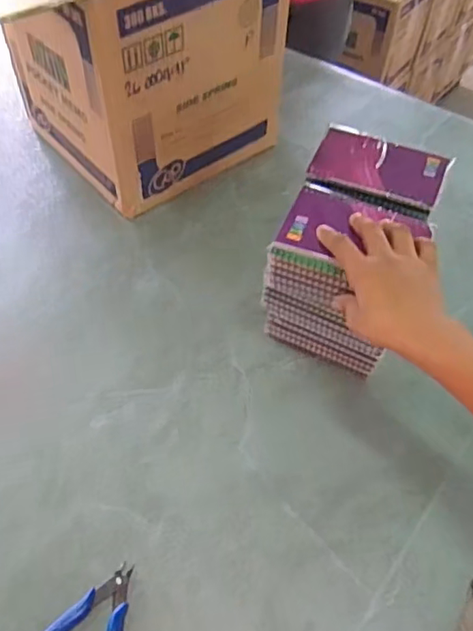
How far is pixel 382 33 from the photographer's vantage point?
1647 millimetres

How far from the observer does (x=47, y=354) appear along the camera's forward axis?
627 mm

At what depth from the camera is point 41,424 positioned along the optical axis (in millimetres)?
573

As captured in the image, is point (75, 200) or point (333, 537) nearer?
point (333, 537)

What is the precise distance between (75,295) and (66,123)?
0.261 m

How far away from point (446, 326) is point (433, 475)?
21.0 centimetres

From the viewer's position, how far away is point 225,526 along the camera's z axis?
515 millimetres

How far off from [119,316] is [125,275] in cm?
6.9

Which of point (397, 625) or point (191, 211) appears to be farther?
point (191, 211)

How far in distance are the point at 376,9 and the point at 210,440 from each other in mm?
1476

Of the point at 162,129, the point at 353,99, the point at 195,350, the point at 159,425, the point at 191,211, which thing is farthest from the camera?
the point at 353,99

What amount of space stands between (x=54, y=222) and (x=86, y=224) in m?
0.047

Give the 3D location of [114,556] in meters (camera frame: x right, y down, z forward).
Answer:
(-0.115, 0.227, 0.495)

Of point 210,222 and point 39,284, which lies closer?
point 39,284

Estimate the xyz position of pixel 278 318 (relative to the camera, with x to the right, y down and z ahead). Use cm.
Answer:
(4.4, 0.5, 60.6)

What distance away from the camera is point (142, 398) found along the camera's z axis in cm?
59.5

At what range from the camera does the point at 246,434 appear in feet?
1.872

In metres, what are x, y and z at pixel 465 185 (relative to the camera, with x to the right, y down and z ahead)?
(0.312, -0.175, 0.779)

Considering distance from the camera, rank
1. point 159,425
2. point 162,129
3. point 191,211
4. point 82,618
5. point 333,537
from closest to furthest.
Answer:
point 82,618 → point 333,537 → point 159,425 → point 162,129 → point 191,211

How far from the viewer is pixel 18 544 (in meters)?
0.499

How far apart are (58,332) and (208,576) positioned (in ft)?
1.090

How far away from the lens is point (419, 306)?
0.424 m

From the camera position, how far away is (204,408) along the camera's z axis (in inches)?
23.24
